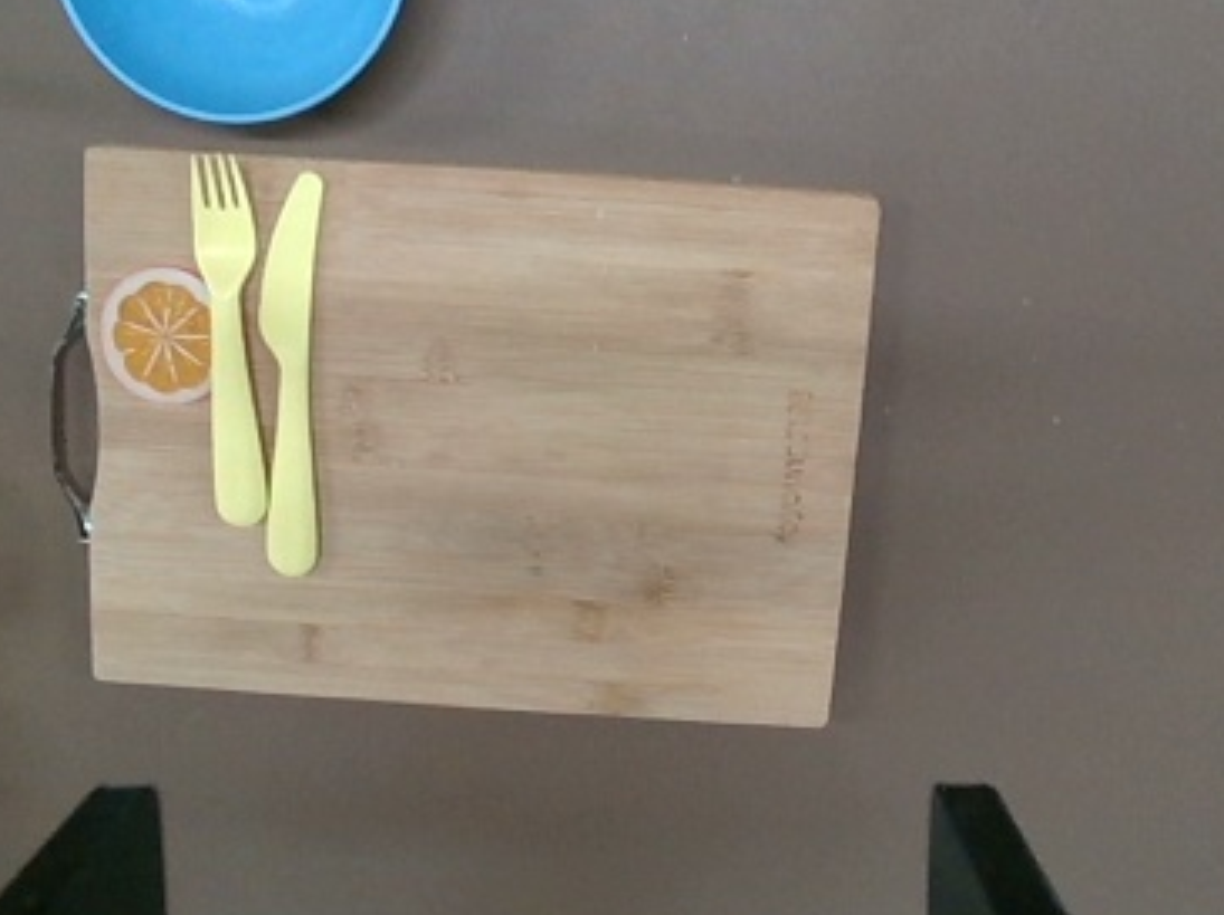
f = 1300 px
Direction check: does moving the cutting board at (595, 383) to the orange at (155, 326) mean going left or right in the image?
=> left
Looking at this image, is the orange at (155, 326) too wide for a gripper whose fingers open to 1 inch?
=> Yep.
